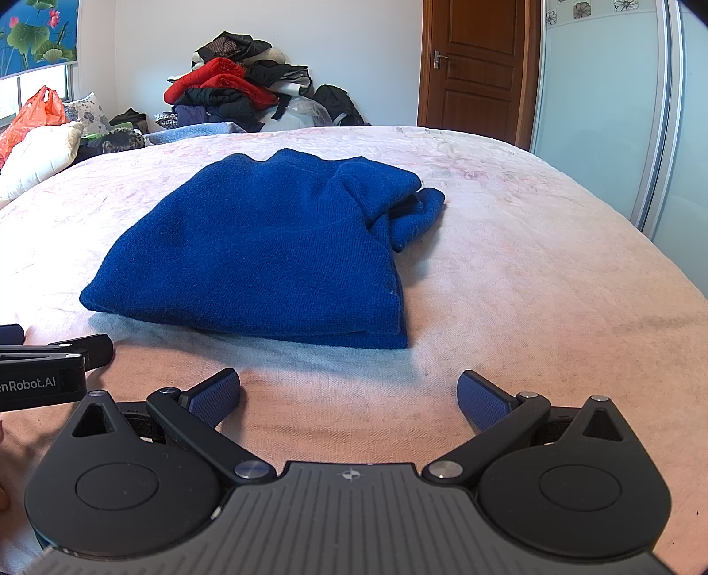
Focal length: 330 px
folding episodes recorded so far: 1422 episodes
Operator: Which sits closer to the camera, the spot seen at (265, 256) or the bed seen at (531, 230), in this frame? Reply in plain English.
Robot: The closer one is the spot seen at (265, 256).
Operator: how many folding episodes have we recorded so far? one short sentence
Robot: We've recorded 1422 episodes so far.
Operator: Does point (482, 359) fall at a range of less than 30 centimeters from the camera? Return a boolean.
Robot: true
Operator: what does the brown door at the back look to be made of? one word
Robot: wood
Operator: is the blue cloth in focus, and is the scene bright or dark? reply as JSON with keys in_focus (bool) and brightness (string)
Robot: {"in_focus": true, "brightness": "bright"}
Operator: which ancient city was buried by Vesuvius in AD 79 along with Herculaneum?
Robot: Pompeii
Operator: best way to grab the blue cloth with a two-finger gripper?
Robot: pinch a raised fold, lift slowly
